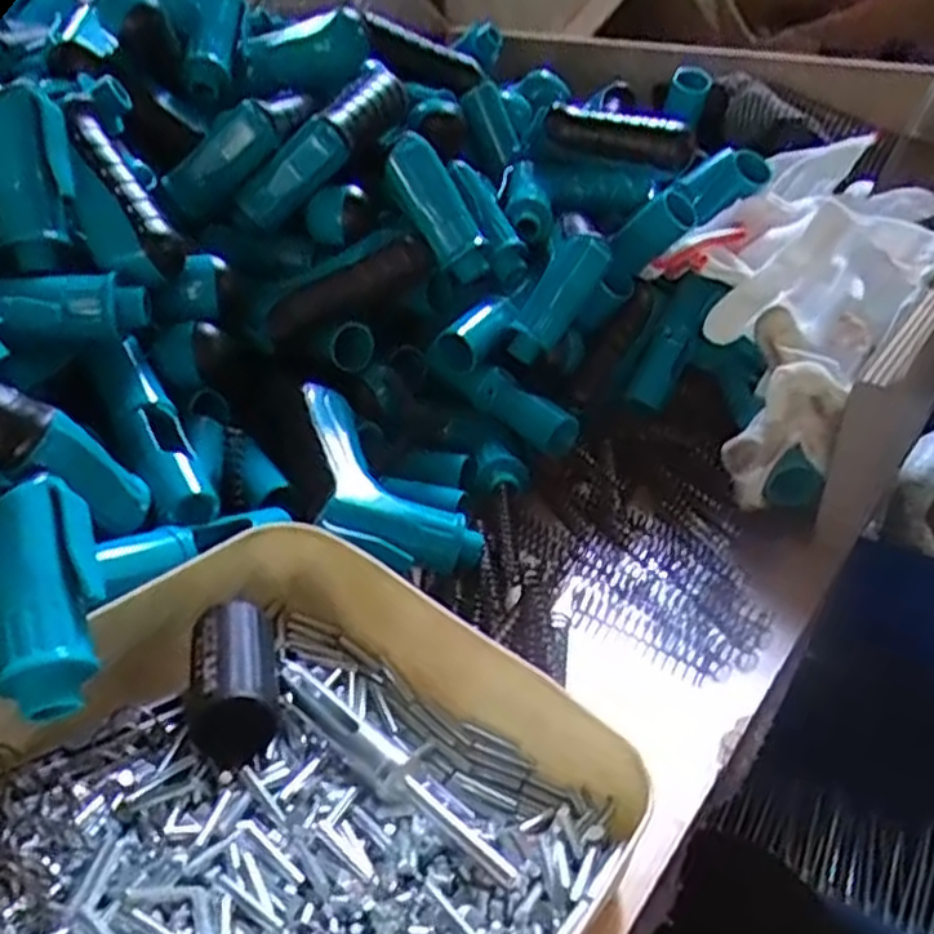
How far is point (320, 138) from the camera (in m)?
0.500
